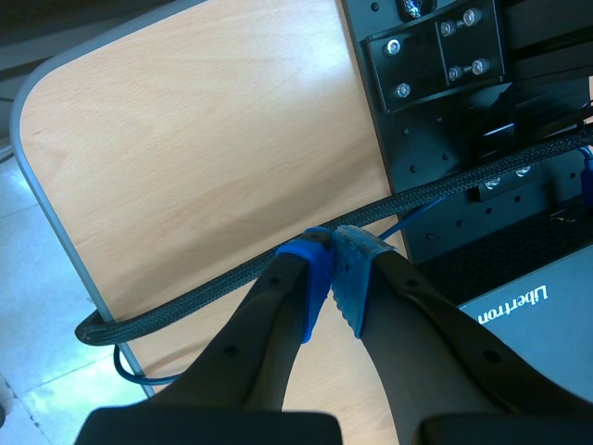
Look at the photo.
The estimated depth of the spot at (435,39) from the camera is 256 millimeters.
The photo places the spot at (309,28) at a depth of 254 millimeters.
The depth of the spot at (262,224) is 278 millimeters.
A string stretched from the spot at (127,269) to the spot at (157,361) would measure 79 millimeters.
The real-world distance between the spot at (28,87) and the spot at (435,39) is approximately 271 millimeters.
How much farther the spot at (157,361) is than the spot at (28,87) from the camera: 61 millimeters.
